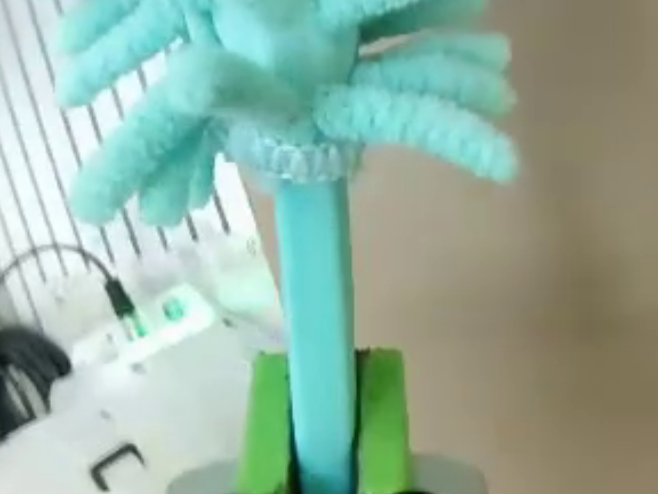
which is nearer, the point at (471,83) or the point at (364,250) point at (471,83)
